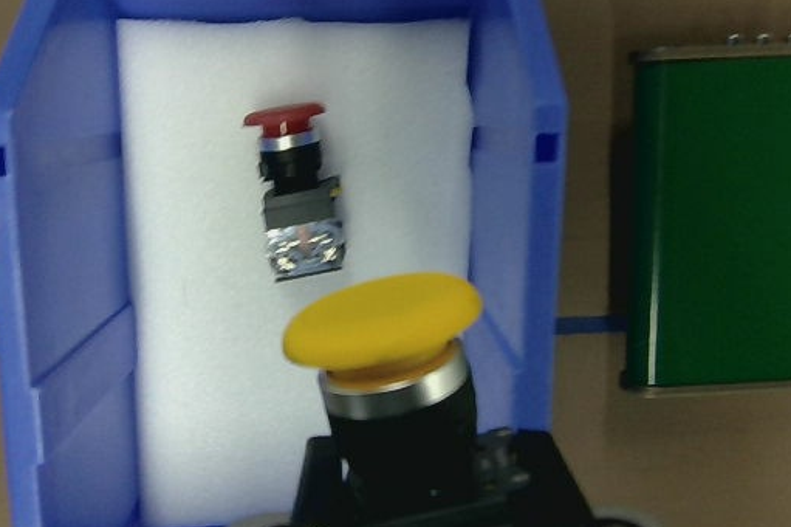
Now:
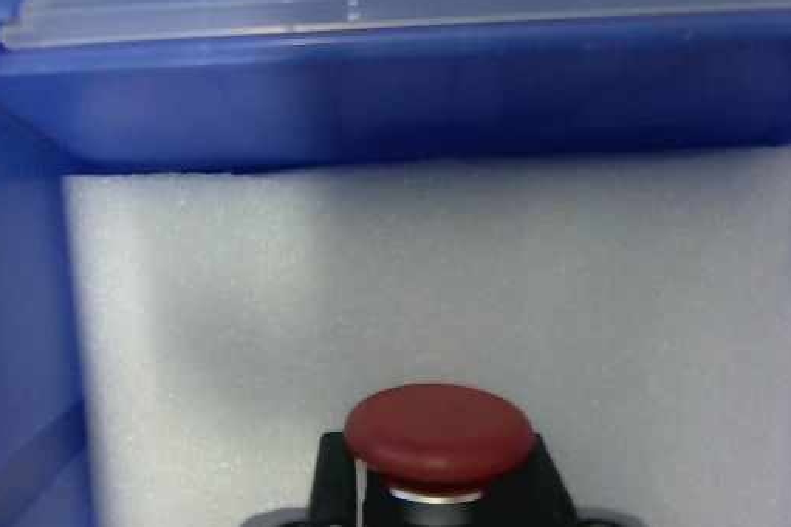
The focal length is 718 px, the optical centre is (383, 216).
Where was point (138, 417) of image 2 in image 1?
[149, 136]
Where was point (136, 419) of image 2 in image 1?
[148, 137]
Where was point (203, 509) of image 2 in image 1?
[179, 183]
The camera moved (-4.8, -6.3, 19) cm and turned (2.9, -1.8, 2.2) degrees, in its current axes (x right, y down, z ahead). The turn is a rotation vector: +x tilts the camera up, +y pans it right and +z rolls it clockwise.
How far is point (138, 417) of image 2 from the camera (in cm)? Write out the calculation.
In image 1: (149, 136)
Lens distortion: small
Without the rotation = (149, 136) rotated by (-2.9, 1.8, -2.2) degrees = (172, 182)
Parallax in y = 182 − 417 = -235 px
Pixels from centre = 182 − 216 = -34 px
Depth = (focal length × move down − pixels from centre × move ahead) / parallax = (718 × (-6.3) − (-34) × 19) / (-235) = (-4523.4 − (-646)) / (-235) = -3877.4 / (-235) = 16.5 cm
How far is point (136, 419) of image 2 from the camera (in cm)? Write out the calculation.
In image 1: (148, 137)
Lens distortion: small
Without the rotation = (148, 137) rotated by (-2.9, 1.8, -2.2) degrees = (171, 183)
Parallax in y = 183 − 419 = -236 px
Pixels from centre = 183 − 216 = -33 px
Depth = (focal length × move down − pixels from centre × move ahead) / parallax = (718 × (-6.3) − (-33) × 19) / (-236) = (-4523.4 − (-627)) / (-236) = -3896.4 / (-236) = 16.5 cm
